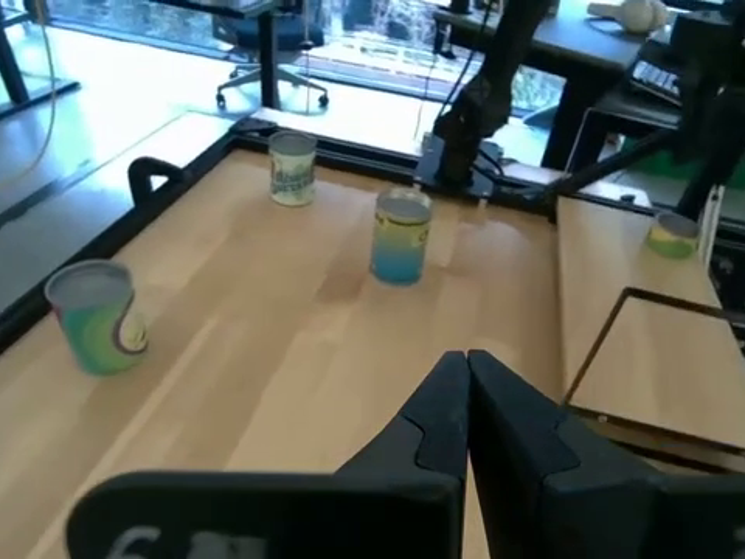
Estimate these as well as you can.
If you measured the teal can at (90,288) with a tape, what would you get along its longest side, in mm? Just the number.
102

How far away from the viewer does the teal can at (90,288) sit, in mm? Just the number.
428

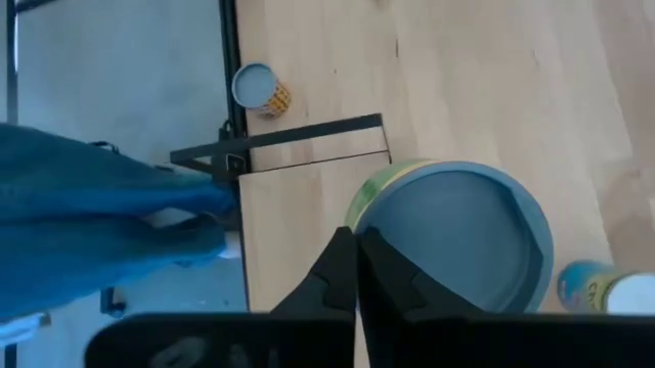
If you measured the can at (260,92) with a tape, what would you get along its longest side, in mm? Just the number.
82

How far away from the viewer does the can at (260,92) sit, in mm? Just the number.
436

